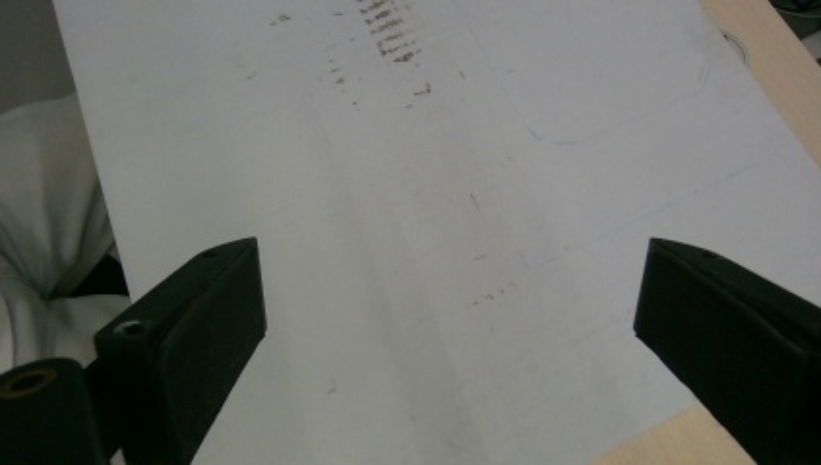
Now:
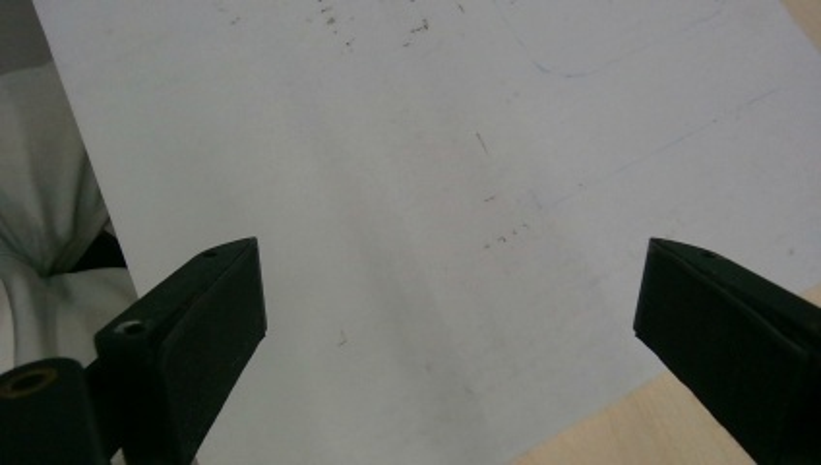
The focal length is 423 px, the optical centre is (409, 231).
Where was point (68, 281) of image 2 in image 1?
[69, 306]
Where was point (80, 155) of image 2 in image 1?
[92, 184]
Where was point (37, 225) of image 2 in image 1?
[44, 250]
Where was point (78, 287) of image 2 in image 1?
[78, 313]
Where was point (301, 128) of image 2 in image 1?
[306, 181]
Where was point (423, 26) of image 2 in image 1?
[425, 89]
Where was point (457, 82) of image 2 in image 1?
[455, 144]
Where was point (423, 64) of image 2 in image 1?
[423, 126]
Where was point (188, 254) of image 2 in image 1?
hidden
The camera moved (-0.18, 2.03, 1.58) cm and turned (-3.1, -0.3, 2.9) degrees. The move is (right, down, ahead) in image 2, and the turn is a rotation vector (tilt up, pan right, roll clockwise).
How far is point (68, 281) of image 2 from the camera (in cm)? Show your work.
Match in image 1: (69, 306)
Lens distortion: small
With the camera's turn undone = (69, 306) rotated by (3.1, 0.3, -2.9) degrees = (79, 299)
Shift in y = 299 - 281 = 18 px
Pixels from centre = 299 - 231 = 68 px
Depth = (focal length * move down - pixels from centre * move ahead) / shift = (423 * 2.03 - 68 * 1.58) / 18 = (858.69 - 107.44) / 18 = 751.25 / 18 = 41.7 cm
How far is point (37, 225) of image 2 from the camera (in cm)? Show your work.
Match in image 1: (44, 250)
Lens distortion: small
With the camera's turn undone = (44, 250) rotated by (3.1, 0.3, -2.9) degrees = (49, 245)
Shift in y = 245 - 225 = 20 px
Pixels from centre = 245 - 231 = 14 px
Depth = (focal length * move down - pixels from centre * move ahead) / shift = (423 * 2.03 - 14 * 1.58) / 20 = (858.69 - 22.12) / 20 = 836.57 / 20 = 41.8 cm
